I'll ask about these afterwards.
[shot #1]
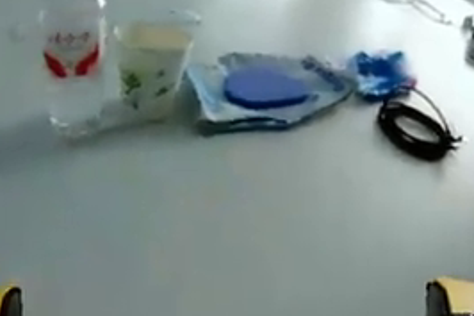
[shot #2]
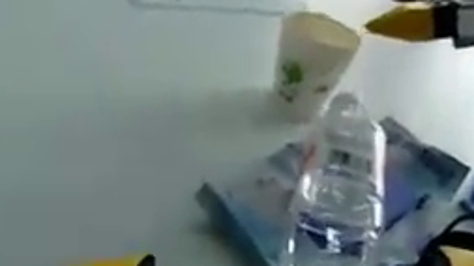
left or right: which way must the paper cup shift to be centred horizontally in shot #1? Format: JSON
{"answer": "right"}
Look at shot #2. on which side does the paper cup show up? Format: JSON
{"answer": "right"}
